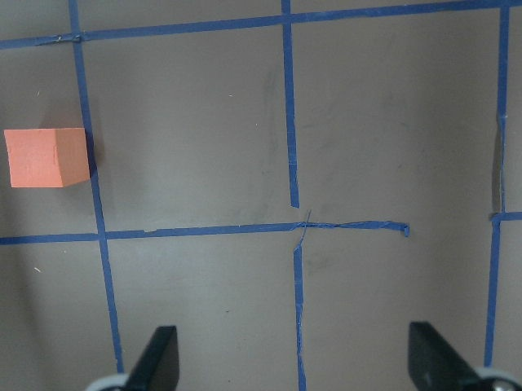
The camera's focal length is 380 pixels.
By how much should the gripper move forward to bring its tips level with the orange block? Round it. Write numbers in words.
twenty-five centimetres
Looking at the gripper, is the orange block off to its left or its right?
left
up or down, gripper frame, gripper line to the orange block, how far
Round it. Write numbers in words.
seven centimetres up
